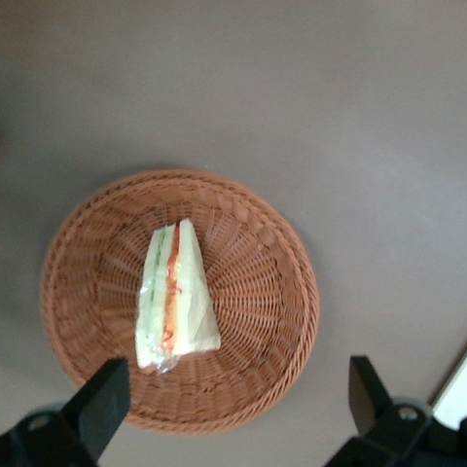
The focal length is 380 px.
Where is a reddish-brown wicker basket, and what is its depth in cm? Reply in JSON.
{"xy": [267, 293], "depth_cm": 43.7}
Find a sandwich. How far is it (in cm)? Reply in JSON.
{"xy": [173, 297], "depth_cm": 35.1}
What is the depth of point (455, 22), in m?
0.408
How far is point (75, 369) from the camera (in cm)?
41.1
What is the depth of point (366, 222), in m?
0.441
